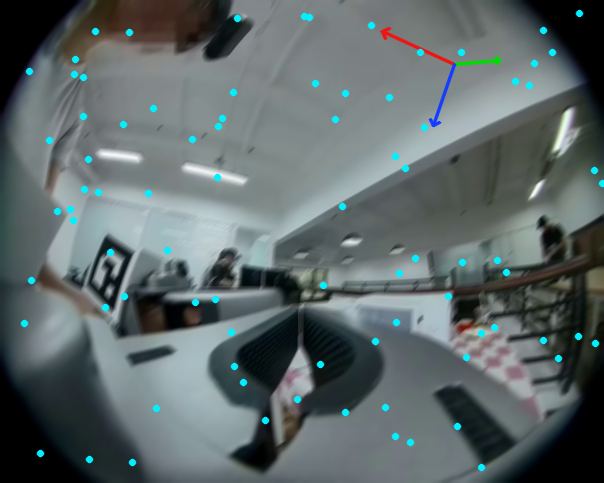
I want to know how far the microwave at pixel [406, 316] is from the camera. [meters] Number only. 0.58
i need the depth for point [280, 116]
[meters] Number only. 2.06
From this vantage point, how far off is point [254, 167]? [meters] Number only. 3.20
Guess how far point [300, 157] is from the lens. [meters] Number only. 2.96
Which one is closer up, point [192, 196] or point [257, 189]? point [192, 196]
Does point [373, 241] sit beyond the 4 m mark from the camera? yes
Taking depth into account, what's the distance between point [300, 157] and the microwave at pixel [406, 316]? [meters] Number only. 3.35
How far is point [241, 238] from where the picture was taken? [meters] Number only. 3.55
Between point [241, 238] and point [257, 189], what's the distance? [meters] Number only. 1.50
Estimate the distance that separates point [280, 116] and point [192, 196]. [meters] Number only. 2.85
